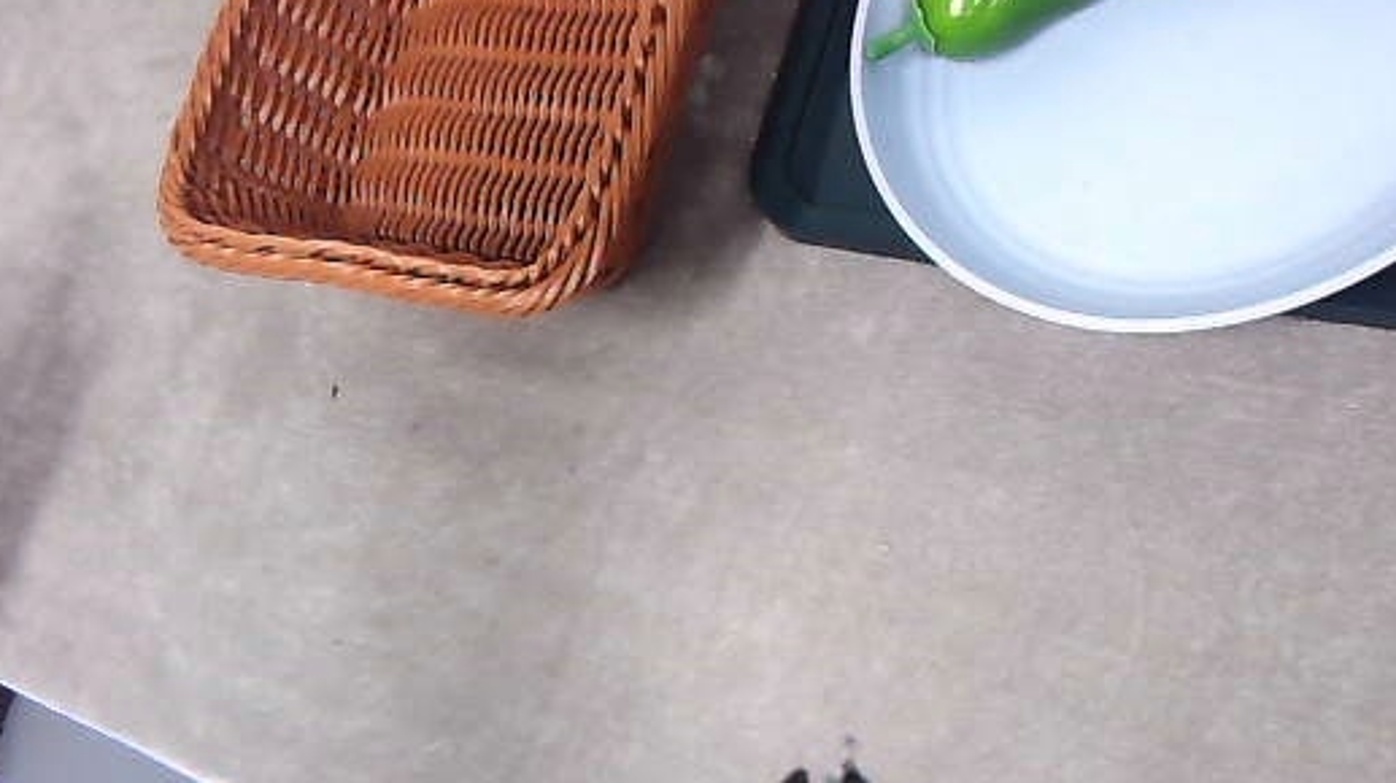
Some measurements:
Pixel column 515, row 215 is 18 mm above the table.
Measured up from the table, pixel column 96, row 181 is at 0 mm.
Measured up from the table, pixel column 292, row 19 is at 53 mm.
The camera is 344 mm above the table.
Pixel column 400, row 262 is 66 mm above the table.
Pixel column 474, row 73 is 16 mm above the table.
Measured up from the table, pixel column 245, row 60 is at 63 mm.
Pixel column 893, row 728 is 0 mm above the table.
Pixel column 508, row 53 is 16 mm above the table.
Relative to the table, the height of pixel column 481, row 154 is 16 mm.
